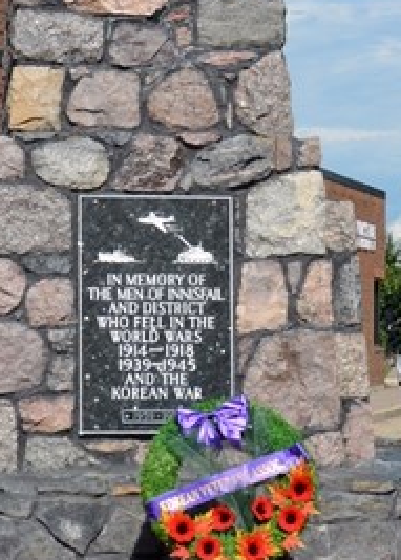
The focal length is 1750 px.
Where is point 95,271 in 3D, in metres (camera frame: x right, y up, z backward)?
(-0.59, 0.05, -9.80)

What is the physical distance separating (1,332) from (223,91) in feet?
6.21

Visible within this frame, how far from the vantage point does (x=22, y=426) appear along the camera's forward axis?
31.9 feet

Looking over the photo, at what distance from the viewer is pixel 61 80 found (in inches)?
391

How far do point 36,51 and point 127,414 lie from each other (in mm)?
2124

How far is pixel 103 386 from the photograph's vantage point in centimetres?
976

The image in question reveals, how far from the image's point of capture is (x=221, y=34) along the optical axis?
397 inches

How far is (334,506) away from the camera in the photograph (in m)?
9.02

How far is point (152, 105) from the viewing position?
9977 millimetres

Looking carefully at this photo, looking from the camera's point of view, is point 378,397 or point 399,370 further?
point 399,370

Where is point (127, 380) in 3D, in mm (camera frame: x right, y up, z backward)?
(-410, -562, -9786)

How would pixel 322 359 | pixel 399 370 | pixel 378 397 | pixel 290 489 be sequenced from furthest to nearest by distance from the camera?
1. pixel 399 370
2. pixel 378 397
3. pixel 322 359
4. pixel 290 489

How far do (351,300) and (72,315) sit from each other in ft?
5.33

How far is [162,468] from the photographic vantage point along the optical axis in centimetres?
852

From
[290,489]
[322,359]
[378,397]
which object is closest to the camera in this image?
[290,489]

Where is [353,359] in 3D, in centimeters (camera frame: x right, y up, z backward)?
(88, -46, -1010)

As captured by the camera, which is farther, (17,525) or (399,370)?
(399,370)

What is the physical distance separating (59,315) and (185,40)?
1761mm

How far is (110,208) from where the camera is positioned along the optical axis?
32.3 ft

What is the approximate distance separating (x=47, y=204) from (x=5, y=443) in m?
1.35

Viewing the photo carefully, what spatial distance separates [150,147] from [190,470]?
219 cm

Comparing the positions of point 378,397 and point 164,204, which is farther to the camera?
point 378,397

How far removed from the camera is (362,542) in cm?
905
